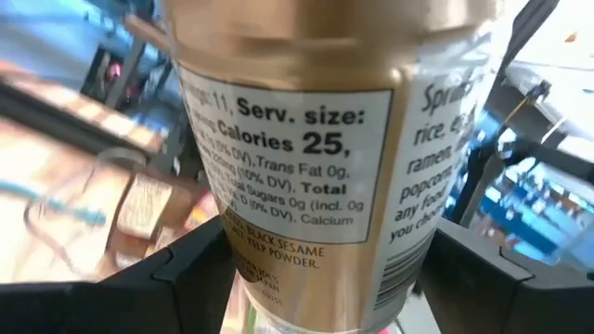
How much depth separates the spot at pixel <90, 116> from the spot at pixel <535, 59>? Just about 94 inches.
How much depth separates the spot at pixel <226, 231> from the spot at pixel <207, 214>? Just about 16 inches.
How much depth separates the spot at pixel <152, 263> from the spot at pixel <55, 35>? Just about 108 inches.
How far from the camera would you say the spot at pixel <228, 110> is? 2 inches, roughly.
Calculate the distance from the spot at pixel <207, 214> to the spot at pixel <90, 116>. approx 13 inches
